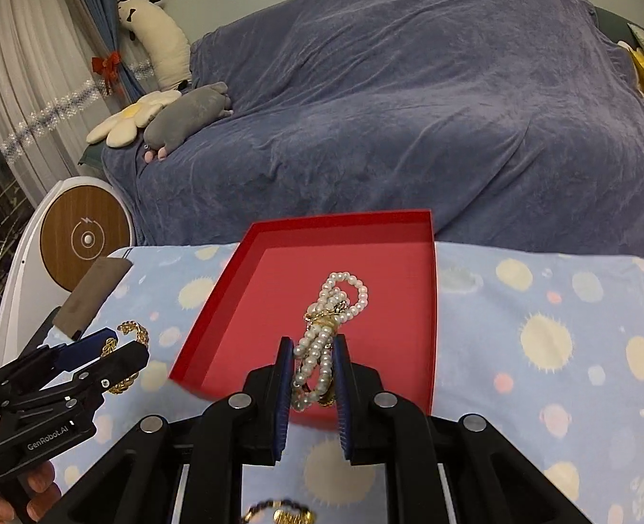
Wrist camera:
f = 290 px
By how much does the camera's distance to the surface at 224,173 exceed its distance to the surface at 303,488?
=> 691mm
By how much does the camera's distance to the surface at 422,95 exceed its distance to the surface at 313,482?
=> 563mm
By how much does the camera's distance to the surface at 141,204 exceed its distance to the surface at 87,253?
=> 164mm
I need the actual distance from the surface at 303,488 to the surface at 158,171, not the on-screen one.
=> 1167mm
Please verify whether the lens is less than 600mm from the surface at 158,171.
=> no
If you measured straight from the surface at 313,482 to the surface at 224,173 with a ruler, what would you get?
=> 888mm
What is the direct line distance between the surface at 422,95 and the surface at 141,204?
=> 1160mm
